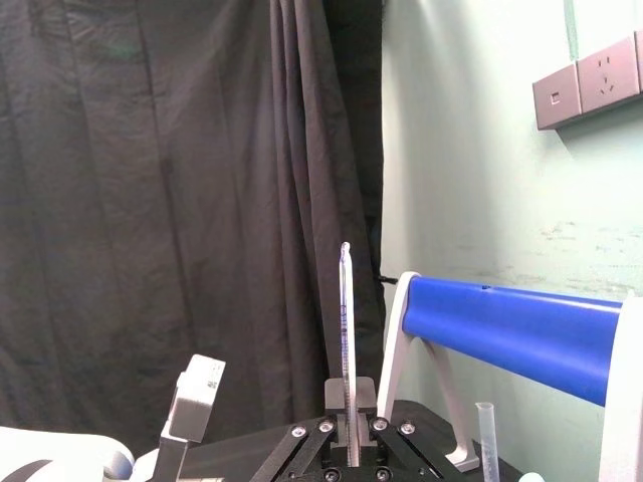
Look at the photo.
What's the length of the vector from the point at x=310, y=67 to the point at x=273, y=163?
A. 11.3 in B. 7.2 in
A
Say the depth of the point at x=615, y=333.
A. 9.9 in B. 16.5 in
A
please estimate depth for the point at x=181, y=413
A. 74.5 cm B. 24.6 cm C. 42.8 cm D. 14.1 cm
B
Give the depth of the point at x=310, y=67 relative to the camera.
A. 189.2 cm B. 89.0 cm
B
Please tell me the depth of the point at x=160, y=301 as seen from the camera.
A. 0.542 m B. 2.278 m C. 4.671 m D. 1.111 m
D
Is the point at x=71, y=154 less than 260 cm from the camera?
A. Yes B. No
A
